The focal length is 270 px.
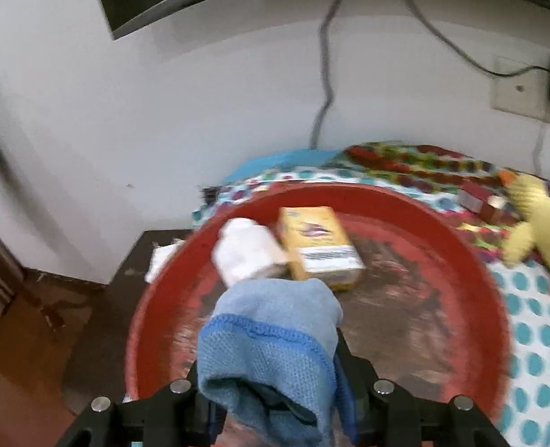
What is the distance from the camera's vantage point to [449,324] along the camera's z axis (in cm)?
19.0

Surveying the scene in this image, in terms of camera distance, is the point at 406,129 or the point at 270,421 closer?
the point at 270,421

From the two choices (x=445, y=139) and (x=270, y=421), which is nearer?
(x=270, y=421)

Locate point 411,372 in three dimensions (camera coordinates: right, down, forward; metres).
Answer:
(0.108, 0.114, 0.172)

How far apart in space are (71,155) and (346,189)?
0.714 meters

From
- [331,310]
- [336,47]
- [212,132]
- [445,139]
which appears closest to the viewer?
[331,310]

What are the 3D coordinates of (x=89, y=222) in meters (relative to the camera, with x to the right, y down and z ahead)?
(-0.623, -0.026, 0.773)

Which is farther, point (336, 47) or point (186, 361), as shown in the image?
point (336, 47)

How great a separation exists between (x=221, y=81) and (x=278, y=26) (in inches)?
5.07

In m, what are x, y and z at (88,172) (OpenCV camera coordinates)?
(-0.501, -0.156, 0.610)

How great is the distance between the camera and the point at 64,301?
1031 millimetres

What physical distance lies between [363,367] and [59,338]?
149.8 cm

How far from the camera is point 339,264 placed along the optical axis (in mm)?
224

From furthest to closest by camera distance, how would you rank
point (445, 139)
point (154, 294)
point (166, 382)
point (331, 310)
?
point (445, 139)
point (154, 294)
point (166, 382)
point (331, 310)

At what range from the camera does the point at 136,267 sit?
23.17 inches

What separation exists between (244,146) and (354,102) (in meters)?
0.201

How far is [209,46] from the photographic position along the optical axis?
352 mm

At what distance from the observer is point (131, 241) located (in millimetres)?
776

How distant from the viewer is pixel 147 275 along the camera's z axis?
0.559 meters

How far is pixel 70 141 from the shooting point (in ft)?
1.798

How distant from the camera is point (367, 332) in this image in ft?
0.682

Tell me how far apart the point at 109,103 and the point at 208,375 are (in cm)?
58.7

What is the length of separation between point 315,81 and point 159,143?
323mm
